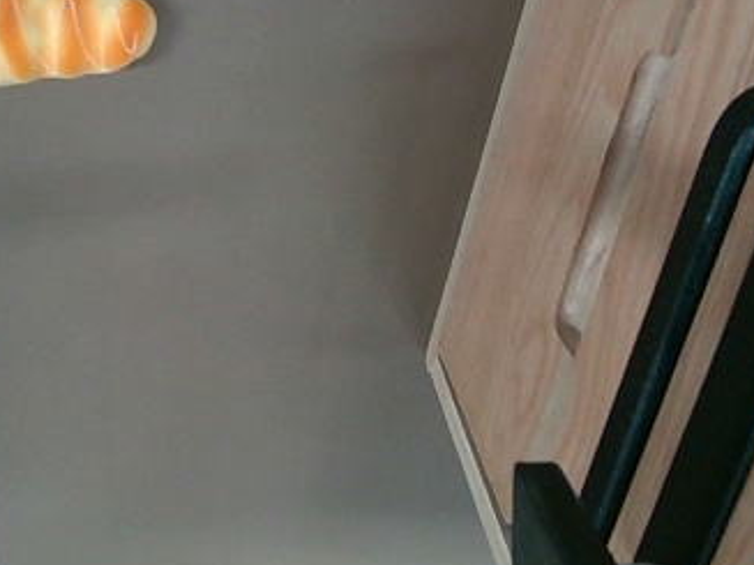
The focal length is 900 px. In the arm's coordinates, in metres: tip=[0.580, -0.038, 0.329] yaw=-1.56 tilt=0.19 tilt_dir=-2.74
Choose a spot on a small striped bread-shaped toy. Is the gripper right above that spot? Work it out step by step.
Small striped bread-shaped toy: pixel (10, 21)
Spot straight below the gripper: (236, 40)
Error right in the picture: about -0.107 m
Error up in the picture: about 0.020 m
Picture right, in the arm's axes = (cos(yaw), sin(yaw)) = (cos(-1.56), sin(-1.56)) = (0.011, -1.000)
Picture up, in the arm's axes = (-sin(yaw), cos(yaw)) = (1.000, 0.011)
Move = error right * picture right + error up * picture up = -0.107 * (0.011, -1.000) + 0.020 * (1.000, 0.011) = (0.019, 0.107) m
Goal = tip + move = (0.580, -0.038) + (0.019, 0.107) = (0.599, 0.069) m
Distance to move = sqrt(0.019^2 + 0.107^2) = 0.109 m
Lined up (within 0.02 m)? 0.109 >= 0.02, so no
